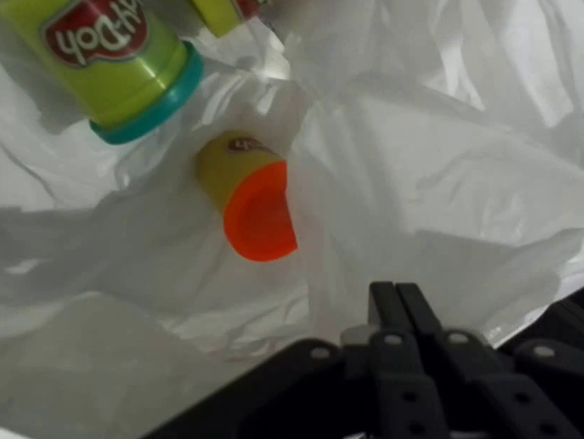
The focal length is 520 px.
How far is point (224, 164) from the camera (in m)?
0.241
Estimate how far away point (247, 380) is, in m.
0.109
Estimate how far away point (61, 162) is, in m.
0.225
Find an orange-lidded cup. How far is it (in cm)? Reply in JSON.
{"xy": [240, 170], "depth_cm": 23.2}
